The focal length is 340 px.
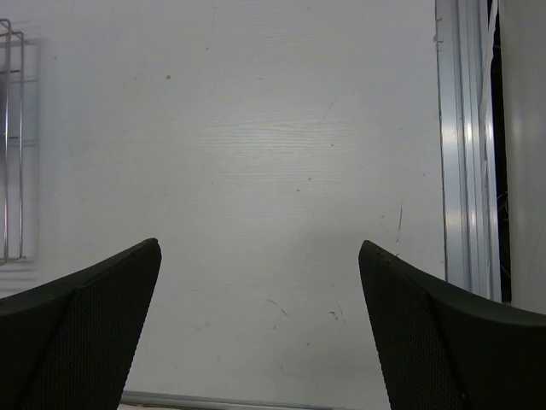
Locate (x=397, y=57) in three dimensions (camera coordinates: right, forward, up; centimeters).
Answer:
(17.0, 45.6, 20.9)

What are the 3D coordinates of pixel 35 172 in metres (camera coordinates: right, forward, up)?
(-0.394, 0.547, 0.061)

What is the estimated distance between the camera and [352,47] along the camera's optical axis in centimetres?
46.6

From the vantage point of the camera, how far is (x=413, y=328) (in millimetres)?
93

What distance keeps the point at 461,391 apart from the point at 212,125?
1.551 ft

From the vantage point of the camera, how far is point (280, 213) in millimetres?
476

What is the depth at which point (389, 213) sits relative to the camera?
0.451 m

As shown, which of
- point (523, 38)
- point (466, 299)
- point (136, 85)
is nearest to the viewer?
point (466, 299)

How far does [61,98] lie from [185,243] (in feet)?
1.052

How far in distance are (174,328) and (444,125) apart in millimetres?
480

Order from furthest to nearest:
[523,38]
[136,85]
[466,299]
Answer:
[136,85] → [523,38] → [466,299]

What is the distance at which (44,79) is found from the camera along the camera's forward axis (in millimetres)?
550

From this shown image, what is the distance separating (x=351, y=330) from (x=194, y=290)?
23.0 centimetres

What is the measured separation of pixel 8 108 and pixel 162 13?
0.309 m

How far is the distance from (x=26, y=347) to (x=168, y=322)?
46.5 cm

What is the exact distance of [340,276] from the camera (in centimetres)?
45.9

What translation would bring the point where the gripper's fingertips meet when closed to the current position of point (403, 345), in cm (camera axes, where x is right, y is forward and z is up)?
(4.6, -4.9, -2.4)

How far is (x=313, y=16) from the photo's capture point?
1.566 feet

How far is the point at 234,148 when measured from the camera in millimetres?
489

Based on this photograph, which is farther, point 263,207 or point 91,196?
point 91,196

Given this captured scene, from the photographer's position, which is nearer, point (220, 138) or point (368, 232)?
point (368, 232)

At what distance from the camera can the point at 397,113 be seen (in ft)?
1.486

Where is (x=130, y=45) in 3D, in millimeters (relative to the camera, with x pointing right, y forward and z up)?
(-227, 525, 261)

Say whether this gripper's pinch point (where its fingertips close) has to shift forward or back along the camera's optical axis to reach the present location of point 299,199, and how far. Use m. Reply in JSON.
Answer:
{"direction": "forward", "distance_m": 0.322}

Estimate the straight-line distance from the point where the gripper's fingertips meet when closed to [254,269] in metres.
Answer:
0.338

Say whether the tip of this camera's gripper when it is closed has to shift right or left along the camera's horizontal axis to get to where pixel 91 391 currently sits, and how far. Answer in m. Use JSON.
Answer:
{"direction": "left", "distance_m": 0.045}

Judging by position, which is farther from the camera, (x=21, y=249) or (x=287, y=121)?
(x=21, y=249)
